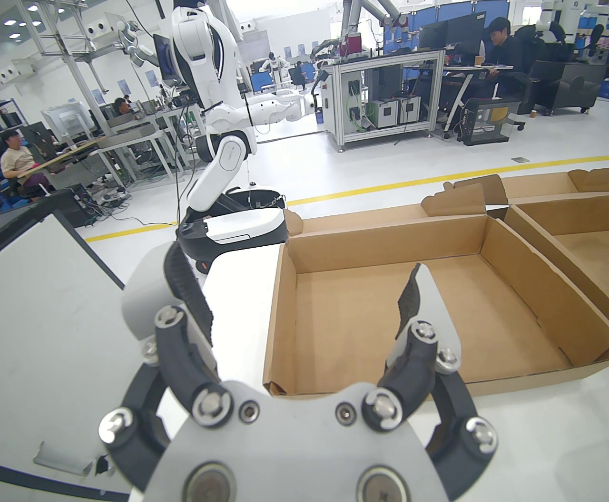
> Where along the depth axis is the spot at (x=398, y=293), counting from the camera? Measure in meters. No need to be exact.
~0.32 m
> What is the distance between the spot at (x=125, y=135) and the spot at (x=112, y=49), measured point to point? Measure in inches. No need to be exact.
~69 in
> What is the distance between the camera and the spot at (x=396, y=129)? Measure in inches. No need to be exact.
~107 in
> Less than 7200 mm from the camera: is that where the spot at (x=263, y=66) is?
yes
